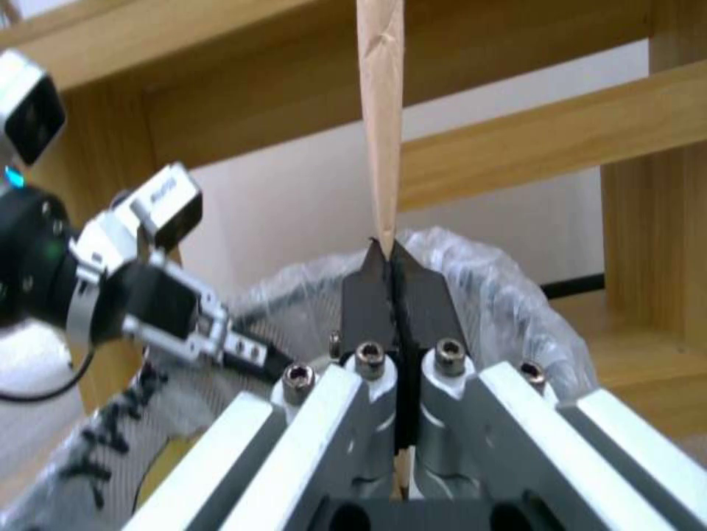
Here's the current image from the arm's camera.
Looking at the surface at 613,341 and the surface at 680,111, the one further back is the surface at 613,341.
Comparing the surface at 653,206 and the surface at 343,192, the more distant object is the surface at 343,192.
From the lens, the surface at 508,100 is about 111 cm away.
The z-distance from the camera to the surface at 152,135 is 95 cm.
